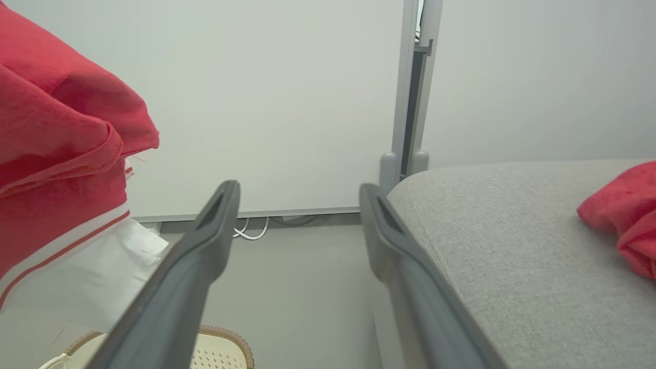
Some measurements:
Prompt: Which is nearer in depth, pixel column 452, row 251 or pixel column 452, row 158?
Response: Pixel column 452, row 251.

Prompt: Which is nearer in depth, pixel column 630, row 115 or pixel column 528, row 292?
Response: Pixel column 528, row 292.

Prompt: Which is nearer in depth, pixel column 296, row 45 or pixel column 184, row 202?
Response: Pixel column 296, row 45.

Prompt: what is distance of pixel column 292, row 265 to the camera
Response: 78.9 cm.

Prompt: Q: distance between pixel column 292, row 265 and pixel column 528, row 292?
Response: 59.8 cm.

Prompt: How far is pixel column 296, row 45 located from pixel column 452, row 158?
Response: 48.7 cm.

